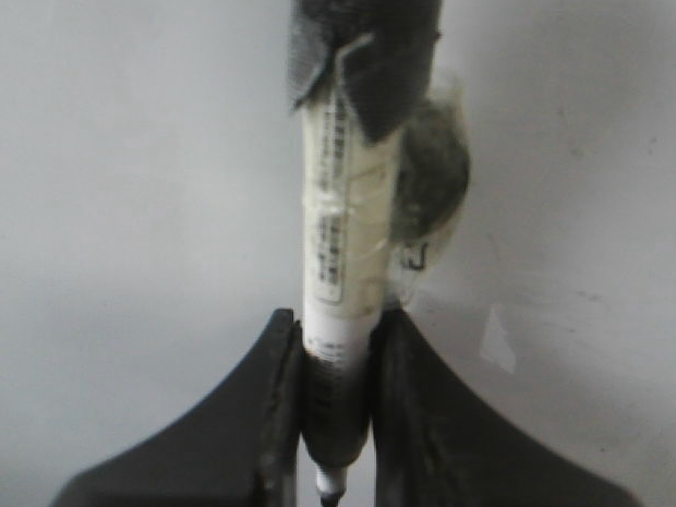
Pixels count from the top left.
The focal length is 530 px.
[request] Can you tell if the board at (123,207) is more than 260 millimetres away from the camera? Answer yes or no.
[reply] No
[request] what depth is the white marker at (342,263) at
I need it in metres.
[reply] 0.090
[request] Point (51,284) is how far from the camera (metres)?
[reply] 0.141
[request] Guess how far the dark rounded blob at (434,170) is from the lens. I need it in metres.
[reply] 0.098
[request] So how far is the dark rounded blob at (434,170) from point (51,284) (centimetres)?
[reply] 10.4
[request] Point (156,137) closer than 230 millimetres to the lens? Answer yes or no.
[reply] Yes
